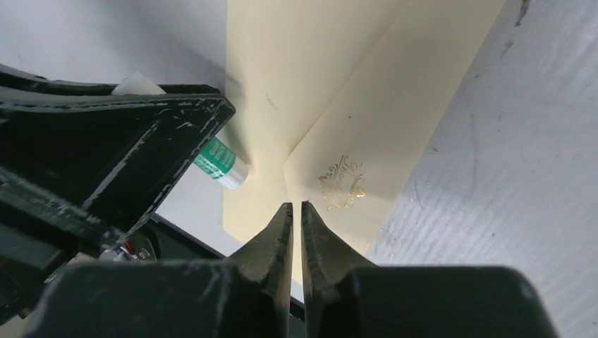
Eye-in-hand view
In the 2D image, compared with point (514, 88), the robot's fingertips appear lower.
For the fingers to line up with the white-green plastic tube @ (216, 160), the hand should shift 4.4 cm to the left.
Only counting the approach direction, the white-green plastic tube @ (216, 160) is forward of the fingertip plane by 3.0 cm.
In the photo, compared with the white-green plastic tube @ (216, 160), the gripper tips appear lower.
